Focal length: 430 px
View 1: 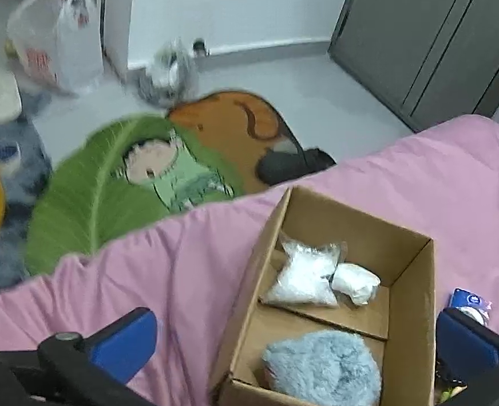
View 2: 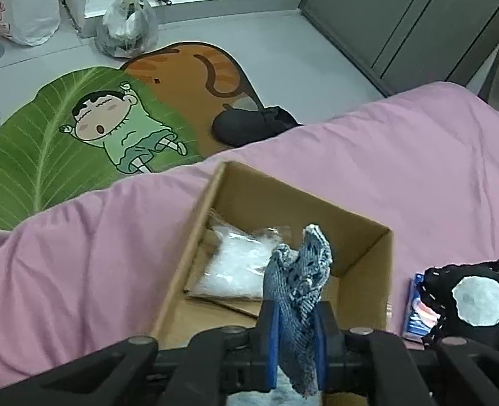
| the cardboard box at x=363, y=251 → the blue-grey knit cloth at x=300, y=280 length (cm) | 23.7 |
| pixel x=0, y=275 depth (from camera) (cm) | 30.0 |
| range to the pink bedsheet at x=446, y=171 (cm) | 52.9 |
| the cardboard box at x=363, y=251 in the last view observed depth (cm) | 35.5 |
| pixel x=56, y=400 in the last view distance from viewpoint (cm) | 6.6 |
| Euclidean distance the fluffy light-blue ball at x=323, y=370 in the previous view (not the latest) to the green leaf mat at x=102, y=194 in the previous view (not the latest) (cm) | 83.4 |
